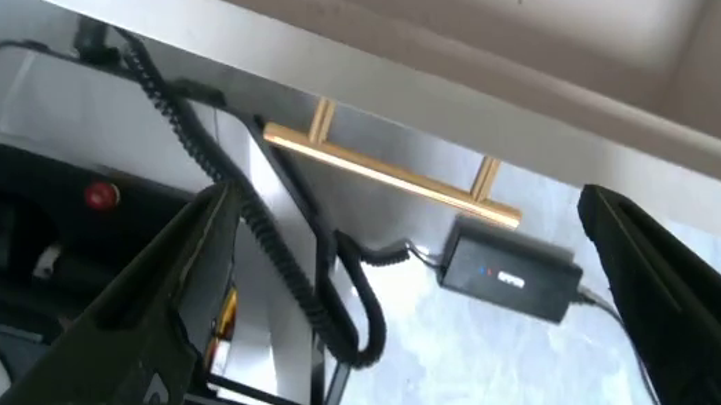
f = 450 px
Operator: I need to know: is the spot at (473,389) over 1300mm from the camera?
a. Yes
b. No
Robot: b.
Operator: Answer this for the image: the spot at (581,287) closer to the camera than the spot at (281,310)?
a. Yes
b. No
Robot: b.
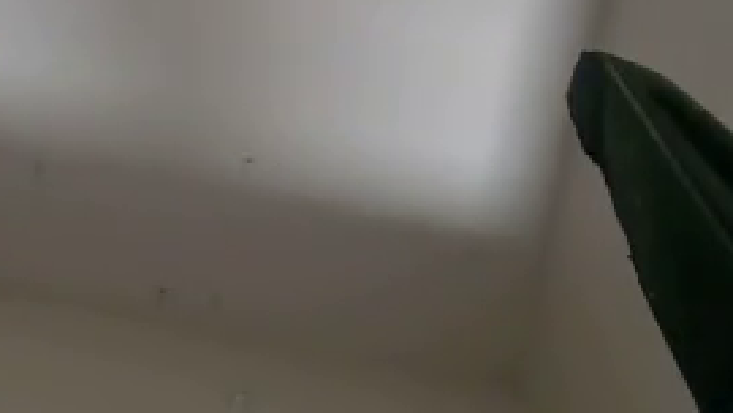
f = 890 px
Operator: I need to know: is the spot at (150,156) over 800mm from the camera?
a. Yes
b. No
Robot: b.
